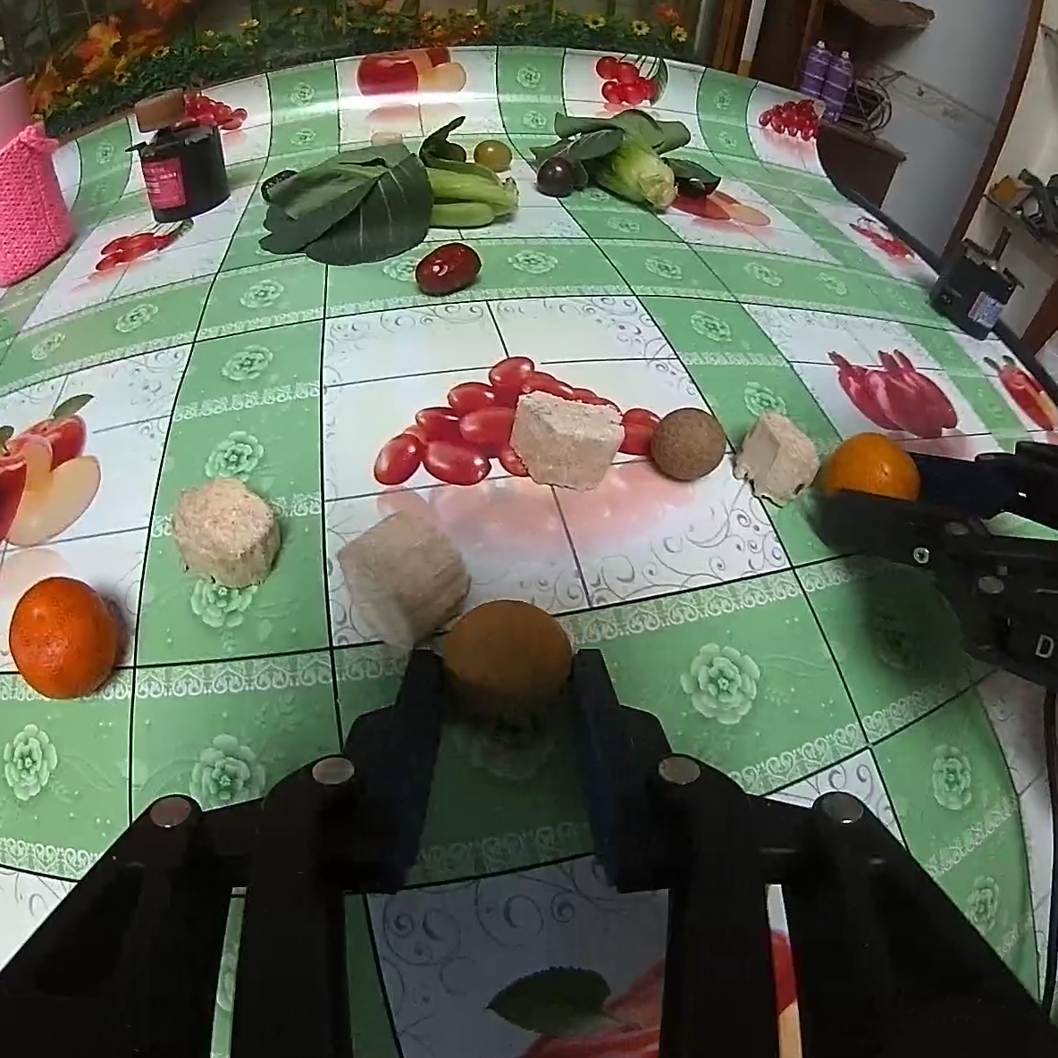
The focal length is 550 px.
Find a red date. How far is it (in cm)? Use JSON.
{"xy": [446, 267], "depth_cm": 20.8}
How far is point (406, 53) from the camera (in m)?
0.328
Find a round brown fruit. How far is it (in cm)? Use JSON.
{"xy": [506, 657], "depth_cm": 11.1}
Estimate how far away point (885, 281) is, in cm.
29.9
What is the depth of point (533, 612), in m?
0.117
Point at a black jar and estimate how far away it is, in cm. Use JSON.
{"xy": [182, 171], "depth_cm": 24.8}
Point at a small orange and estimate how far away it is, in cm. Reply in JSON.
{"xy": [61, 623], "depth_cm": 10.1}
